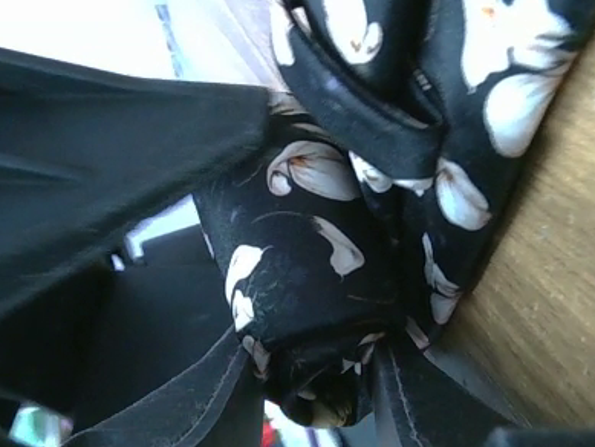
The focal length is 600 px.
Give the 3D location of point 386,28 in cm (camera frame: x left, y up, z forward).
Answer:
(-1.0, 2.2, 6.6)

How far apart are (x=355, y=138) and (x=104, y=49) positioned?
0.512 m

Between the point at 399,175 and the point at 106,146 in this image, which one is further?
the point at 106,146

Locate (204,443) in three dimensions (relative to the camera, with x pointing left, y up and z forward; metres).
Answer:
(0.011, -0.027, 0.073)

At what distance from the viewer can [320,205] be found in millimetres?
110

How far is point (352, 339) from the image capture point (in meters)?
0.104

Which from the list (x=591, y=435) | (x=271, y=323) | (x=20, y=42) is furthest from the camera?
(x=20, y=42)

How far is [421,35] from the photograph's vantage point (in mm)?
68

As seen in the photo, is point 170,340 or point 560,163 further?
point 170,340

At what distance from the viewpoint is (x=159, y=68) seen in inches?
22.34

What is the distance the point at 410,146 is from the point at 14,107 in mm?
88

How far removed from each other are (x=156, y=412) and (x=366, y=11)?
6.1 centimetres

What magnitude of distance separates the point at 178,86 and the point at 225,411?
6.4cm

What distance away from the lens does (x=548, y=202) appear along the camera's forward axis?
75 mm

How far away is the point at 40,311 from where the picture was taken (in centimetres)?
17.4

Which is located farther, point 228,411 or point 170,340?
point 170,340

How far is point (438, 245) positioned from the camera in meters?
0.092

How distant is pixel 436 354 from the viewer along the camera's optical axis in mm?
134

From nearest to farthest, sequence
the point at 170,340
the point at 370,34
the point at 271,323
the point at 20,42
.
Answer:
the point at 370,34
the point at 271,323
the point at 170,340
the point at 20,42

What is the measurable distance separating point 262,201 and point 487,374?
54 mm

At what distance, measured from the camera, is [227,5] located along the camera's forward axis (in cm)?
24.0

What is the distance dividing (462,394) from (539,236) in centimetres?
2.7

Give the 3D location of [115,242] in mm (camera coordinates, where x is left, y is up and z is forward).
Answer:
(33, -4, 112)
